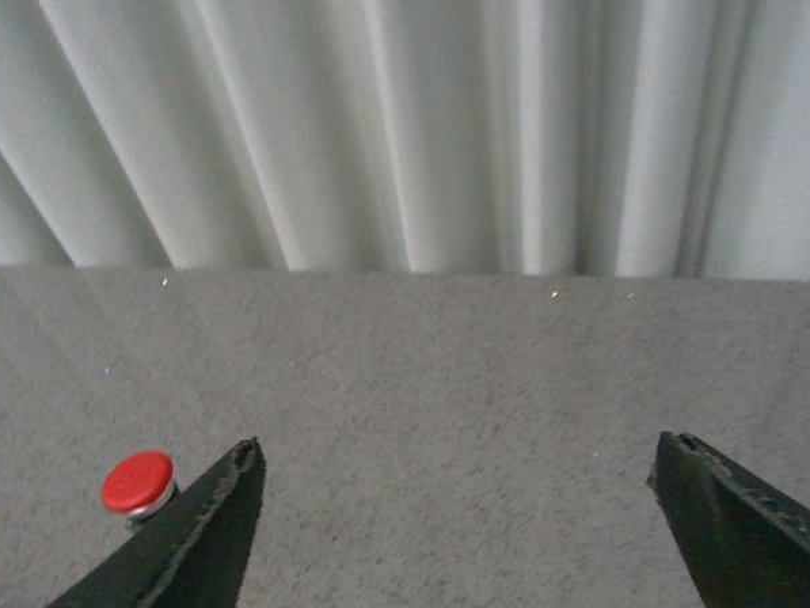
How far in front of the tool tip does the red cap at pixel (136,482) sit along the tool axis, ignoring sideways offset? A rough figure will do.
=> Estimated 0.14 m.
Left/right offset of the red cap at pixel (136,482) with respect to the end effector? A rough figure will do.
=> About 0.15 m left.
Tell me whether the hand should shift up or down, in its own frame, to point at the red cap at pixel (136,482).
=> Shift down.
